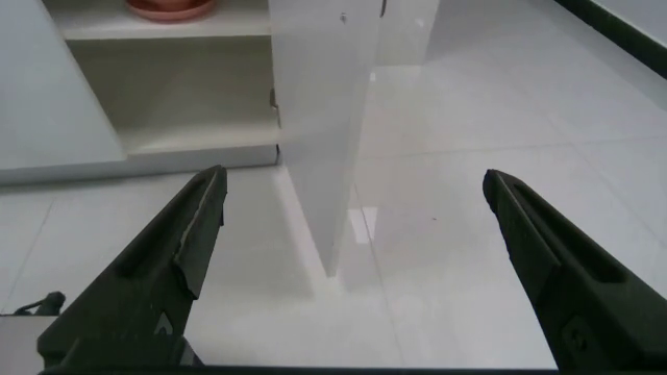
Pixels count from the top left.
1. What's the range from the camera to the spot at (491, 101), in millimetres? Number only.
1101
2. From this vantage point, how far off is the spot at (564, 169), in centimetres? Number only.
92.9
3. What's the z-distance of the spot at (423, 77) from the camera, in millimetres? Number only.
1161
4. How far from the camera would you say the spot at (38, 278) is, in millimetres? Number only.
677
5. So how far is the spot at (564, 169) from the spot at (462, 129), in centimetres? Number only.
29.4
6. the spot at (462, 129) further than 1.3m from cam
No
